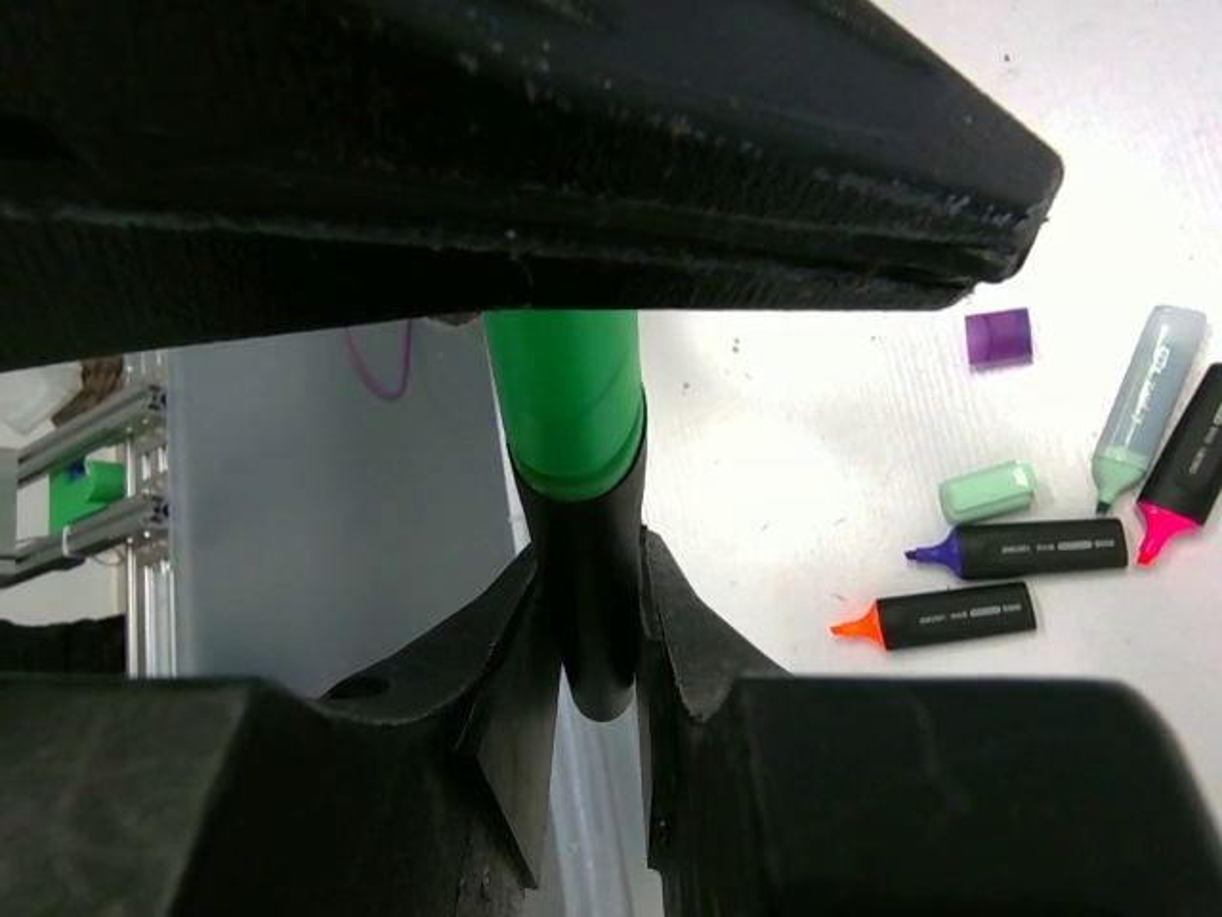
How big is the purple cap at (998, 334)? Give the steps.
Physical size ~ 2.7 cm
Edge pixels: (995, 311), (1002, 363)
Size in pixels = sqrt((1002 - 995)**2 + (363 - 311)**2) = 52 px
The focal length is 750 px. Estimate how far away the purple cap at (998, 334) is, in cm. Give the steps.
Distance from the camera = focal length * physical size / size in pixels = 750 * 2.7 / 52 = 38.9 cm
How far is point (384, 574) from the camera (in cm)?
59.3
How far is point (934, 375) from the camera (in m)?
0.412
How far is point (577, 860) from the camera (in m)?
0.478
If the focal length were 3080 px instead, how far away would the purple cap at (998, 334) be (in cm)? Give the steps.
Distance from the camera = focal length * physical size / size in pixels = 3080 * 2.7 / 52 = 159.9 cm
